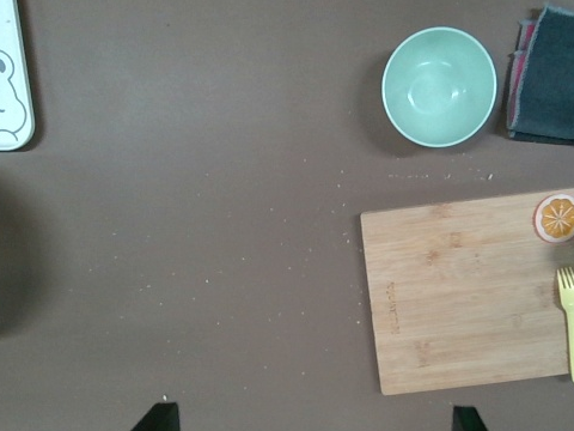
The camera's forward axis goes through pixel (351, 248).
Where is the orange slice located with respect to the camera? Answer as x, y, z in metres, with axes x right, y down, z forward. (0.246, -0.038, 0.542)
